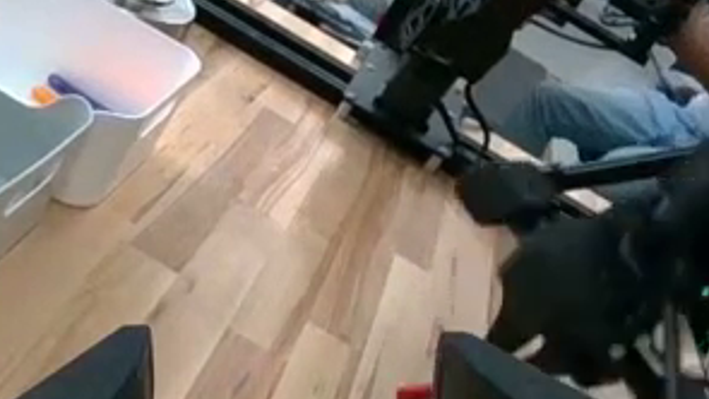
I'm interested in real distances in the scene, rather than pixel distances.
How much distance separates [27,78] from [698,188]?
45.9 cm

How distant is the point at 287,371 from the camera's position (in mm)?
477

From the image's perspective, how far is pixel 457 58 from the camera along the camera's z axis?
0.786 m

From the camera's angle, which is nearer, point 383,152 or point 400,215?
point 400,215

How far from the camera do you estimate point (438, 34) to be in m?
0.763

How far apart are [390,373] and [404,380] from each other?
0.011 metres

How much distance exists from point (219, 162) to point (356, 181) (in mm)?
145

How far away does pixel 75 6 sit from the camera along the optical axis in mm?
561

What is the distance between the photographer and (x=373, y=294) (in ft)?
1.942

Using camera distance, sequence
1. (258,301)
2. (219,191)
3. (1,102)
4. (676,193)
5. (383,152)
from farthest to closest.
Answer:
(383,152) > (219,191) > (258,301) > (1,102) > (676,193)

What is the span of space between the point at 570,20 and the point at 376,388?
65.52 inches

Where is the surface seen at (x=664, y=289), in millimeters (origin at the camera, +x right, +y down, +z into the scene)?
(139, 42, 378)

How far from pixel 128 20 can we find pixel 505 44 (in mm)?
358

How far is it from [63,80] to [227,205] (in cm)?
16.1

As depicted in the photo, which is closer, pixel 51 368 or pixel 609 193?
pixel 51 368

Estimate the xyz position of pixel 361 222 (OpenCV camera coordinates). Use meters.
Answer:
(0.004, 0.020, 0.669)

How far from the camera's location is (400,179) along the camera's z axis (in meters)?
0.769

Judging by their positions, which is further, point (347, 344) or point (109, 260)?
point (347, 344)

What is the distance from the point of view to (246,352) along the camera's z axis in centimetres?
47.1

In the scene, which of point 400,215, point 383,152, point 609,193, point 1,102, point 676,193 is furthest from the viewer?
point 609,193

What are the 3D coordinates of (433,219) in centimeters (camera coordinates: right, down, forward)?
(7.0, 2.0, 74.0)

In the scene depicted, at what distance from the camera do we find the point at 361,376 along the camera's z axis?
0.511 meters

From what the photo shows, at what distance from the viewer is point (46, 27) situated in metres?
0.570
